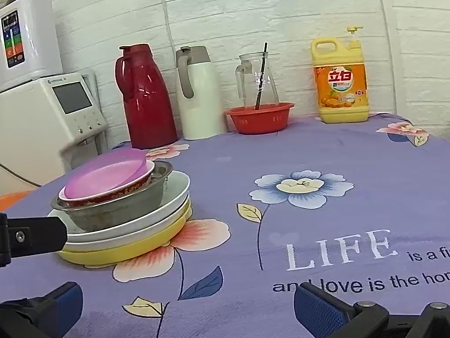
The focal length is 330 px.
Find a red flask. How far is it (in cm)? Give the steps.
Location: (140, 80)
Endpoints: (123, 100), (166, 90)
Apparent size = √((166 - 123)² + (100 - 90)²) = 44 px
Actual size ≈ 12.3 cm
Depth = focal length × actual size / apparent size = 330 × 12.3 / 44 = 92.3 cm
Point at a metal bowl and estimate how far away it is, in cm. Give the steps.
Location: (120, 210)
Endpoints: (69, 217), (165, 183)
Apparent size = √((165 - 69)² + (217 - 183)²) = 102 px
Actual size ≈ 10.4 cm
Depth = focal length × actual size / apparent size = 330 × 10.4 / 102 = 33.6 cm
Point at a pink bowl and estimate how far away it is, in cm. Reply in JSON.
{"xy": [127, 164], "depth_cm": 37.8}
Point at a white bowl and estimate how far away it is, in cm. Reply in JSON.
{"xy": [179, 182], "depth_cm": 35.9}
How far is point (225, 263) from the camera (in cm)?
28.2
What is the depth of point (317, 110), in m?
0.899
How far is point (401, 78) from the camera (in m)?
0.786
